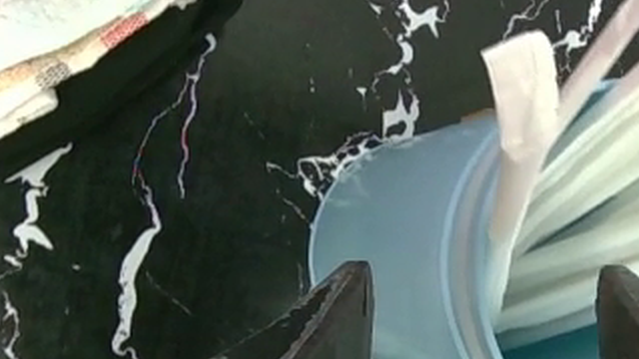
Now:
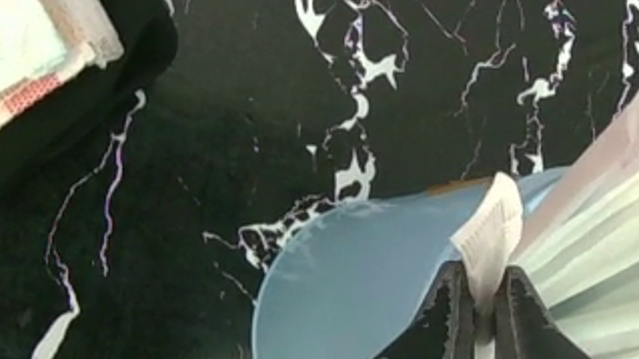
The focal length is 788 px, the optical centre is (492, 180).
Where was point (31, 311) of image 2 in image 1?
[120, 226]
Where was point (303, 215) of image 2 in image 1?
[354, 150]
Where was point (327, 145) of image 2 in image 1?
[375, 87]
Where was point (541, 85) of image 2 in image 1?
[573, 36]
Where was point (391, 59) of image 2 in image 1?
[433, 10]
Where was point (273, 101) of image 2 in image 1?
[327, 47]
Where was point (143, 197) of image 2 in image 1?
[214, 130]
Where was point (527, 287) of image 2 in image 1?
moved
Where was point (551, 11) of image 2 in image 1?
out of view
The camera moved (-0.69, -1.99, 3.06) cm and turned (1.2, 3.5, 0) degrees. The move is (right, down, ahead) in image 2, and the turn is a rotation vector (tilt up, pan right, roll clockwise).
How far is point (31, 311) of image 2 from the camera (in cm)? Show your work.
Match in image 1: (120, 226)
Lens distortion: too large to triangulate
Estimated depth: about 25.9 cm
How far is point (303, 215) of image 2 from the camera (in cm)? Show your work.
Match in image 1: (354, 150)
Lens distortion: small
Without the rotation = (354, 150) rotated by (-1.2, -3.5, 0) degrees = (304, 166)
Shift in y = 166 - 215 = -49 px
Pixels from centre = 166 - 180 = -14 px
Depth = (focal length * move down - pixels from centre * move ahead) / shift = (788 * (-1.99) - (-14) * 3.06) / (-49) = (-1568.12 - (-42.84)) / (-49) = -1525.28 / (-49) = 31.1 cm
